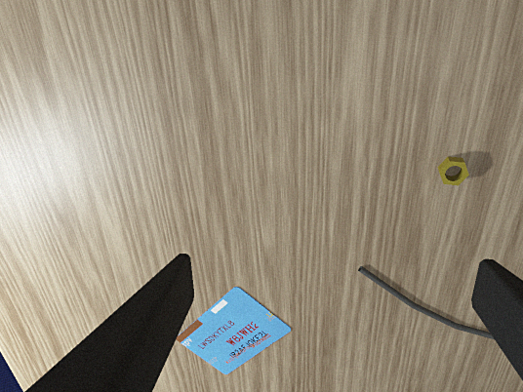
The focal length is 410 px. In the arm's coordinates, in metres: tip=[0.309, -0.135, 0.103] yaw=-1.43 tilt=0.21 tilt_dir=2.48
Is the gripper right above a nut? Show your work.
Nut: pixel (456, 177)
Going straight down, the gripper lands at: (351, 146)
Error right in the picture ≈ 0.056 m
Error up in the picture ≈ -0.013 m
Picture right, in the arm's axes = (cos(yaw), sin(yaw)) = (cos(-1.43), sin(-1.43)) = (0.140, -0.990)
Picture up, in the arm's axes = (-sin(yaw), cos(yaw)) = (0.990, 0.140)
Move = error right × picture right + error up × picture up = 0.056 × (0.140, -0.990) + (-0.013) × (0.990, 0.140) = (-0.005, -0.057) m
Goal = tip + move = (0.309, -0.135) + (-0.005, -0.057) = (0.304, -0.192) m
Distance to move = √((-0.005)² + (-0.057)²) = 0.057 m
Lined up (within 0.02 m)? 0.057 ≥ 0.02, so no
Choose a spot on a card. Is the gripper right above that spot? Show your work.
Card: pixel (232, 331)
Going straight down, the gripper lands at: (351, 146)
Error right in the picture ≈ -0.077 m
Error up in the picture ≈ -0.154 m
Picture right, in the arm's axes = (cos(yaw), sin(yaw)) = (cos(-1.43), sin(-1.43)) = (0.140, -0.990)
Picture up, in the arm's axes = (-sin(yaw), cos(yaw)) = (0.990, 0.140)
Move = error right × picture right + error up × picture up = -0.077 × (0.140, -0.990) + (-0.154) × (0.990, 0.140) = (-0.163, 0.055) m
Goal = tip + move = (0.309, -0.135) + (-0.163, 0.055) = (0.146, -0.080) m
Distance to move = √((-0.163)² + 0.055²) = 0.172 m
Lined up (within 0.02 m)? 0.172 ≥ 0.02, so no
